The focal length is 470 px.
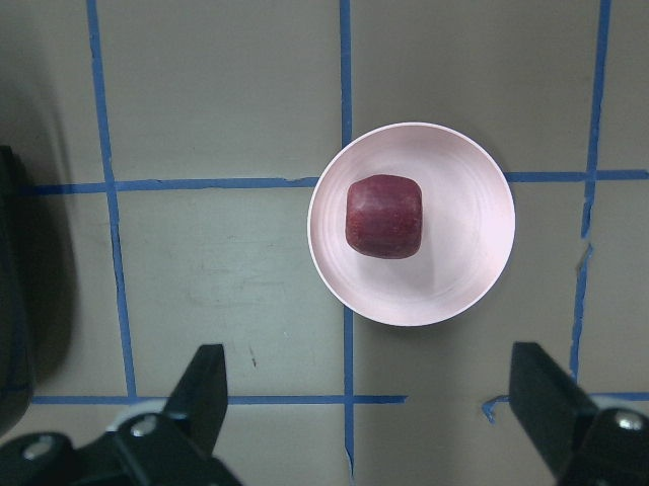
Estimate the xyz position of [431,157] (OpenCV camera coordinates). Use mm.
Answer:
(95, -81, 459)

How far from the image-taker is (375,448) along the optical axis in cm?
52.7

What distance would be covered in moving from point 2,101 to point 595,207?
1.962 ft

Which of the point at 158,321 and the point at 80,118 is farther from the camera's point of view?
the point at 158,321

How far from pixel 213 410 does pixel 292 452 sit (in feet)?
1.457

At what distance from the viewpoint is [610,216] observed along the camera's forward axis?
0.473m

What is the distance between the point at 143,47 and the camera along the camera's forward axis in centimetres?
45.5

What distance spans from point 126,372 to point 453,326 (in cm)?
35.7

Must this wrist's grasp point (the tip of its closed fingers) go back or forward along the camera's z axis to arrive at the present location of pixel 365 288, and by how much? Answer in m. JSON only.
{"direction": "forward", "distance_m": 0.325}

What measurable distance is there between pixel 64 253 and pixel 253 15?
30.9cm

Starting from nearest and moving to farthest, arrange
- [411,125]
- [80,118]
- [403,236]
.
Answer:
[403,236] → [411,125] → [80,118]

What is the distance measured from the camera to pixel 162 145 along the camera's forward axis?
1.547 ft

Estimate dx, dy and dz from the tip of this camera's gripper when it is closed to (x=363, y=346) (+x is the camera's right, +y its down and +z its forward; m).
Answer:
(0.021, 0.074, 0.347)

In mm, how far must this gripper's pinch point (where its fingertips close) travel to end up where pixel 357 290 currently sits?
323

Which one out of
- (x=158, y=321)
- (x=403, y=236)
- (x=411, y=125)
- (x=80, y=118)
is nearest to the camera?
(x=403, y=236)

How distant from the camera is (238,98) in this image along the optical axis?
462 millimetres

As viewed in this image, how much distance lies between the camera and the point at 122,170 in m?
0.477

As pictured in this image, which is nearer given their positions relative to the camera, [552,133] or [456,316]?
[552,133]

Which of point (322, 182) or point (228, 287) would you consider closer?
point (322, 182)

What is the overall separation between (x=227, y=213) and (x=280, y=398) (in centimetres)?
21.0

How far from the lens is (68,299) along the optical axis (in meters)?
0.503

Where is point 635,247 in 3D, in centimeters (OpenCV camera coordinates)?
(30.6, 0.6, 47.9)

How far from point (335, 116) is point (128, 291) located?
0.923 feet

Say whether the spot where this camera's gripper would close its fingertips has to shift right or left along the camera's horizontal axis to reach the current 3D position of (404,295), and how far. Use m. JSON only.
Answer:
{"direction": "right", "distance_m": 0.062}

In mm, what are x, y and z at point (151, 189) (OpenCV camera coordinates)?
(-183, -52, 480)

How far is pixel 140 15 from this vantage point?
45.0cm

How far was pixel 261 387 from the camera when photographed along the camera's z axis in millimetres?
517
